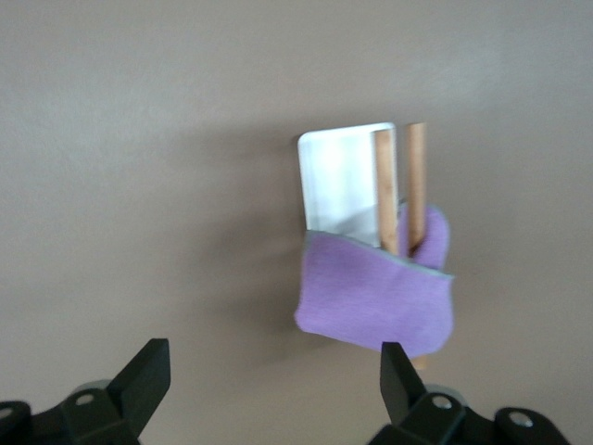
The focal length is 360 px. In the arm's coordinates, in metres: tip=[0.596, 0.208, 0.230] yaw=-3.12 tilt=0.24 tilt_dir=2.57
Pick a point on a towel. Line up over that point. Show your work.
Towel: pixel (376, 298)
Spot straight below the gripper: (245, 236)
Offset right in the image ≈ 0.093 m
Offset up in the image ≈ -0.021 m
Image right, in the arm's axes = (cos(yaw), sin(yaw)) = (cos(-3.12), sin(-3.12)) = (-1.000, -0.022)
Image up, in the arm's axes = (-sin(yaw), cos(yaw)) = (0.022, -1.000)
Move = offset right · image right + offset up · image up = 0.093 · (-1.000, -0.022) + (-0.021) · (0.022, -1.000) = (-0.093, 0.019) m
New position = tip + move = (0.596, 0.208) + (-0.093, 0.019) = (0.503, 0.227) m
Distance to move = √((-0.093)² + 0.019²) = 0.095 m
Lined up to begin with (within 0.02 m)? 0.095 ≥ 0.02, so no
